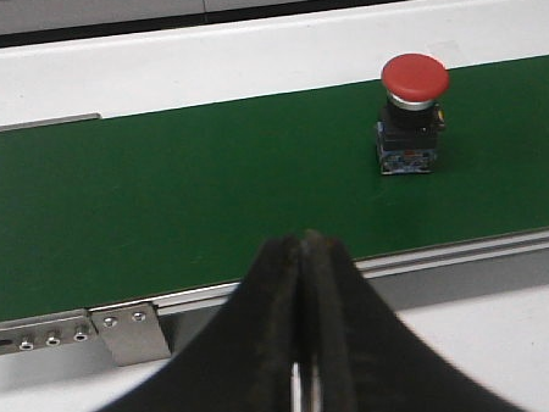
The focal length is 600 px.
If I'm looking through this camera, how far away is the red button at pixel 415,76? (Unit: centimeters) 33.8 cm
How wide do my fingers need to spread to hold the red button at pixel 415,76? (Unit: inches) 1.4 in
